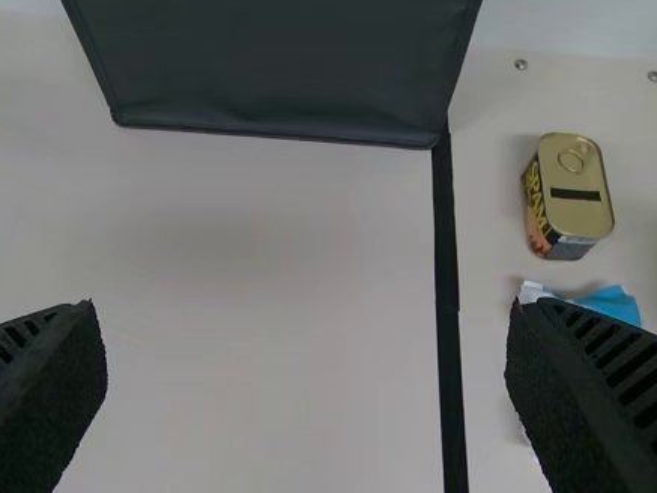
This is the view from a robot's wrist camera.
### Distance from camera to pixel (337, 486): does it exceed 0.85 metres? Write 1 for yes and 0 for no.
0

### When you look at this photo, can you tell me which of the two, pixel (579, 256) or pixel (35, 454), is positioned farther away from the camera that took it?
Pixel (579, 256) is deeper.

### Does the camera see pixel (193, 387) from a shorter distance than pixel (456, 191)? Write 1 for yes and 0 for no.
1

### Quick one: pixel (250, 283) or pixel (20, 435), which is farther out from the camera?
My answer is pixel (250, 283).

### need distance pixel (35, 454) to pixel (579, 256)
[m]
Straight line: 0.466 metres.

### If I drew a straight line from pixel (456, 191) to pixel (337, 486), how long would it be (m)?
Looks like 0.267 metres.

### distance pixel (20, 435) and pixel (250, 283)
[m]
approx 0.388 metres

